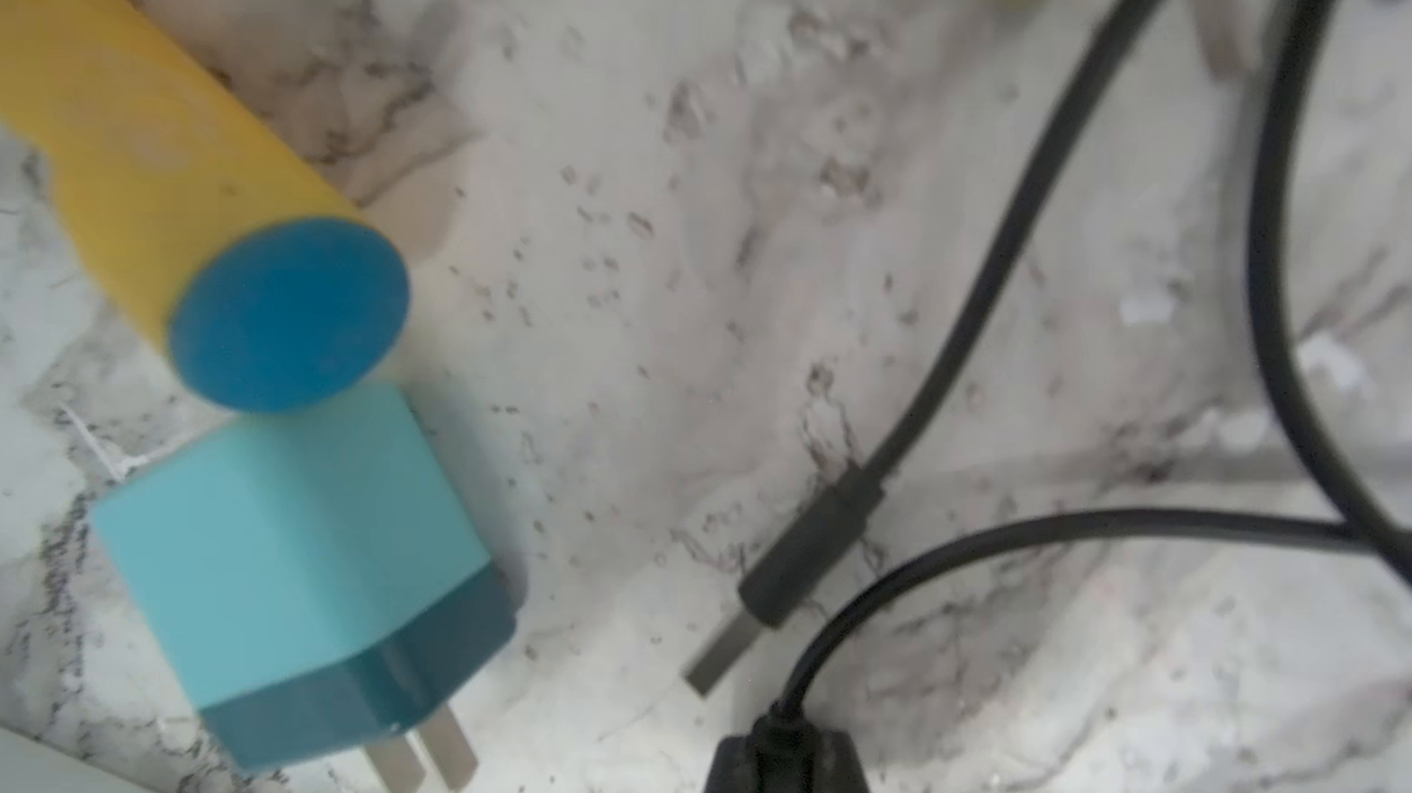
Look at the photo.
the teal charger longest dimension ... 6 centimetres
